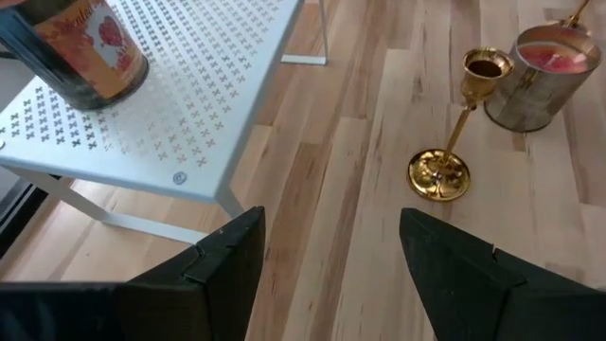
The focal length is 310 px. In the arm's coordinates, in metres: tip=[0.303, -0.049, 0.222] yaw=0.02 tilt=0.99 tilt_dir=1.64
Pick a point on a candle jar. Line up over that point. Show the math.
Candle jar: pixel (556, 55)
Where the gripper would land: (335, 332)
Gap right in the picture ≈ 0.253 m
Gap up in the picture ≈ 0.247 m
Picture right, in the arm's axes = (cos(yaw), sin(yaw)) = (cos(0.02), sin(0.02)) = (1.000, 0.020)
Picture up, in the arm's axes = (-sin(yaw), cos(yaw)) = (-0.020, 1.000)
Move = gap right × picture right + gap up × picture up = 0.253 × (1.000, 0.020) + 0.247 × (-0.020, 1.000) = (0.248, 0.252) m
New position = tip + move = (0.303, -0.049) + (0.248, 0.252) = (0.551, 0.203) m
Length of the move = √(0.248² + 0.252²) = 0.354 m
Already lined up (within 0.02 m)? 0.354 ≥ 0.02, so no
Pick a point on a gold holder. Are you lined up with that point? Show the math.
Gold holder: pixel (438, 170)
Where the gripper would land: (335, 332)
Gap right in the picture ≈ 0.123 m
Gap up in the picture ≈ 0.154 m
Picture right, in the arm's axes = (cos(yaw), sin(yaw)) = (cos(0.02), sin(0.02)) = (1.000, 0.020)
Picture up, in the arm's axes = (-sin(yaw), cos(yaw)) = (-0.020, 1.000)
Move = gap right × picture right + gap up × picture up = 0.123 × (1.000, 0.020) + 0.154 × (-0.020, 1.000) = (0.120, 0.156) m
New position = tip + move = (0.303, -0.049) + (0.120, 0.156) = (0.423, 0.107) m
Length of the move = √(0.120² + 0.156²) = 0.197 m
Lined up (within 0.02 m)? 0.197 ≥ 0.02, so no
